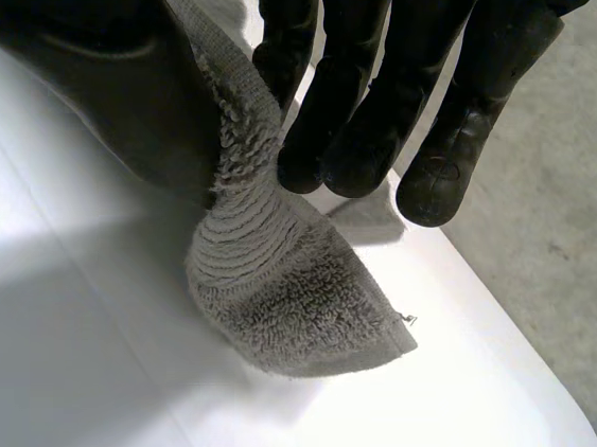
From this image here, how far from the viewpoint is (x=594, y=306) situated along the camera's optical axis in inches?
22.02

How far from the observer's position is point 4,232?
0.157 m

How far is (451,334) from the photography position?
0.405 m

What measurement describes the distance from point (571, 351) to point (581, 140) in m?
0.292

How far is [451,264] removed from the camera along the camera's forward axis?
1.836 ft

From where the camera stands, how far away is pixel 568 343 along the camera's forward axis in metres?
0.581

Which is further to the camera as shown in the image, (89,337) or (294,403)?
(294,403)

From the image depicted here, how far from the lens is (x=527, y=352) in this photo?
1.848ft

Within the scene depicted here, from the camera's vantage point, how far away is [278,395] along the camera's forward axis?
0.200 meters

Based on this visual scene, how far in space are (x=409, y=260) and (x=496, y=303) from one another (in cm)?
23.4

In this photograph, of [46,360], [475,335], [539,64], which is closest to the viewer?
[46,360]

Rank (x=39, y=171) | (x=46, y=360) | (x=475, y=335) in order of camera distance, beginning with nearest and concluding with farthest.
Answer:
1. (x=46, y=360)
2. (x=39, y=171)
3. (x=475, y=335)

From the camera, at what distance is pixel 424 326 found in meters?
0.370

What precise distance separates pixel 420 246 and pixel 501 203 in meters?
0.165

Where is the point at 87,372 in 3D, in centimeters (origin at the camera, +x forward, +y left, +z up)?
(14.7, 7.5, -5.3)

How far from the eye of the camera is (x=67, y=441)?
13.1cm

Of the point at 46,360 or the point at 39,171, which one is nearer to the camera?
the point at 46,360

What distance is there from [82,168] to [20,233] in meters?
0.049

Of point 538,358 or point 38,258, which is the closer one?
point 38,258

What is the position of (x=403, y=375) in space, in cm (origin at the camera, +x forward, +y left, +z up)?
(29.0, -7.3, -10.6)

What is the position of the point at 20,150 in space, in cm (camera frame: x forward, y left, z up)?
(18.3, 12.3, 3.2)

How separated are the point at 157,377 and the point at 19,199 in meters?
0.092

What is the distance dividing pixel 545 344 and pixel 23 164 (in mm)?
662
